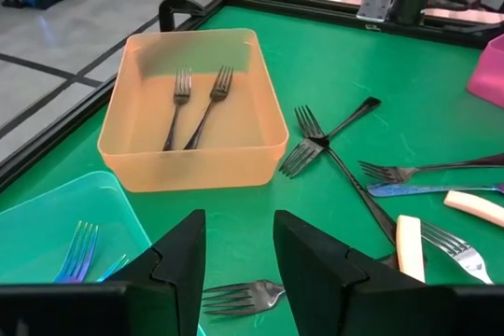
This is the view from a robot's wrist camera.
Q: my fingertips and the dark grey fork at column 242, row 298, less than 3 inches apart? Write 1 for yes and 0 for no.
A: 0
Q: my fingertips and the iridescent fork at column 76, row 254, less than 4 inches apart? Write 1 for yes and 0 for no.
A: 0
